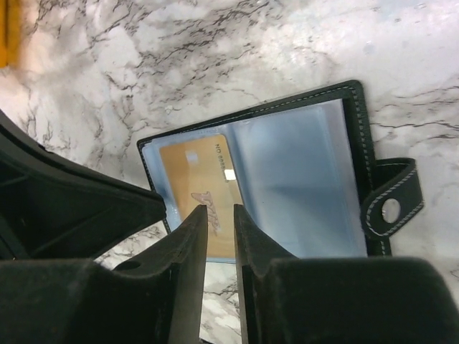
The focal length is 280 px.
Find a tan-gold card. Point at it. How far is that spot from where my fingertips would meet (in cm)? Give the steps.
Where the fingertips would meet: pixel (219, 210), depth ≈ 14.9 cm
Tan-gold card: pixel (198, 165), depth ≈ 18.3 cm
Forward = object depth - fingertip depth = 18.3 - 14.9 = 3.4 cm
Right of the fingertips ≈ -1.5 cm
Down from the fingertips ≈ -2.5 cm
Distance = √(forward² + right² + down²) = √(3.4² + (-1.5)² + (-2.5)²) = 4.5 cm
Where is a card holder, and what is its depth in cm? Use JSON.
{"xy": [325, 227], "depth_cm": 15.3}
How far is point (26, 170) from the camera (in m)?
0.13
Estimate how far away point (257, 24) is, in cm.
14.6
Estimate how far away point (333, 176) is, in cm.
14.2
